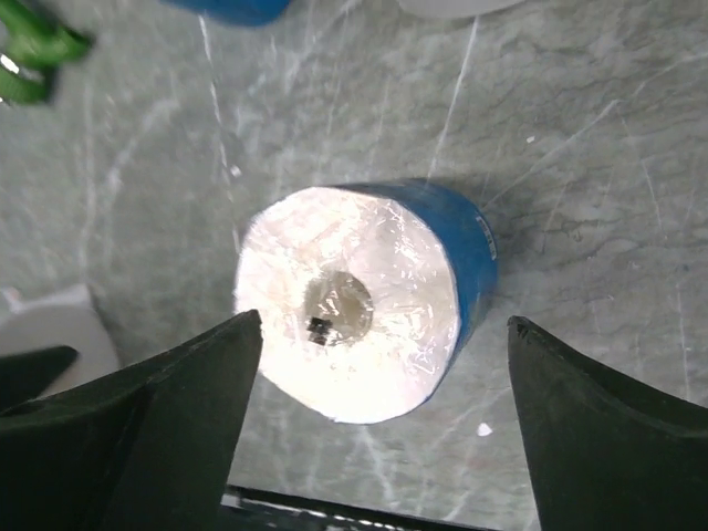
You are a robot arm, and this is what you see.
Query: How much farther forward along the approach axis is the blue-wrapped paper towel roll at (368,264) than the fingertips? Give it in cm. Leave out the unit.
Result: 4.7
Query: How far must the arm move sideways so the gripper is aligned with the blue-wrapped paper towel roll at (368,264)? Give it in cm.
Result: 0.7 left
